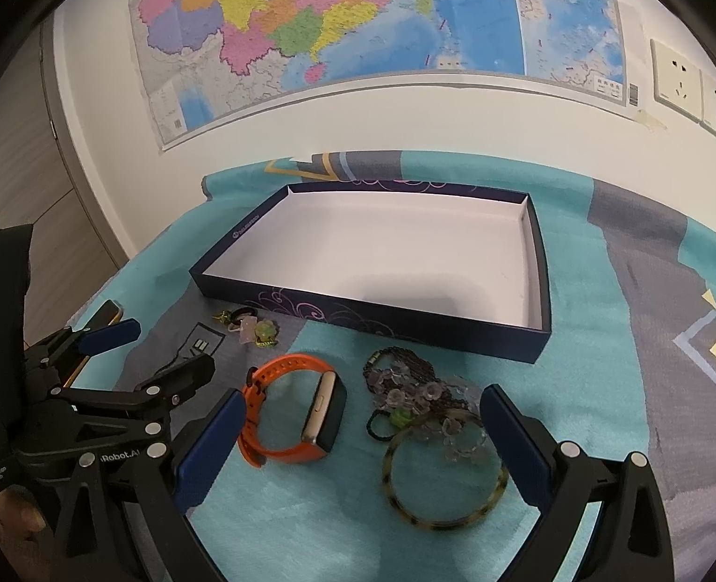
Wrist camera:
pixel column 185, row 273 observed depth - 304 mm
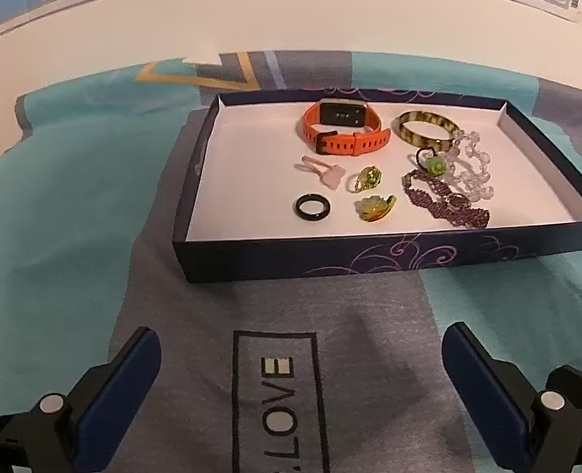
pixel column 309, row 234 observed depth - 209 mm
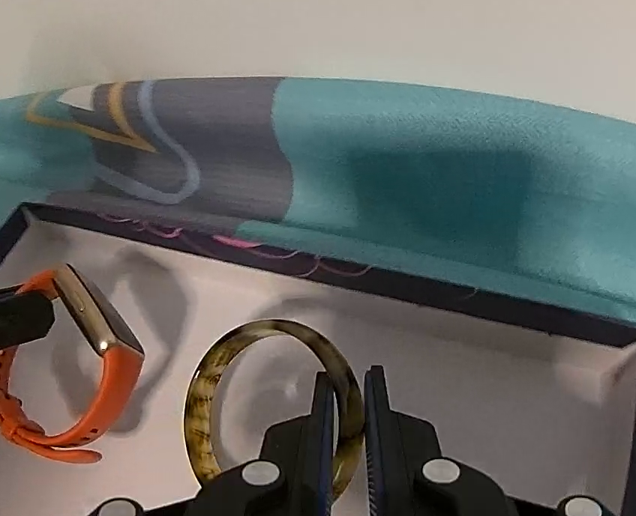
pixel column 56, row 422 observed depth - 162 mm
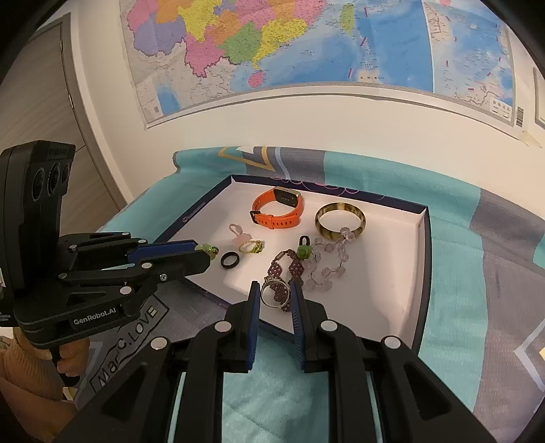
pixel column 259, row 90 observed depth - 297 mm
